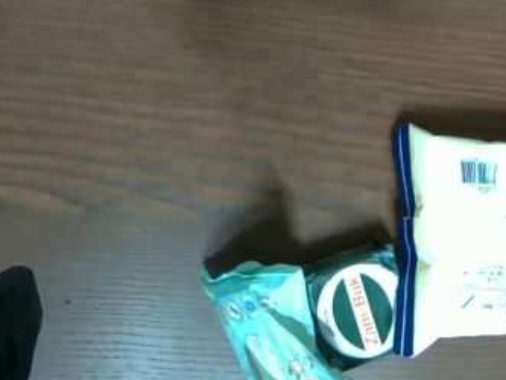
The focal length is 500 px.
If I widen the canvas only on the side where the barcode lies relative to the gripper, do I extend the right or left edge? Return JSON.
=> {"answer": "right"}
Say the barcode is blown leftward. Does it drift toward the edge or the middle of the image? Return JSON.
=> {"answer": "the middle"}
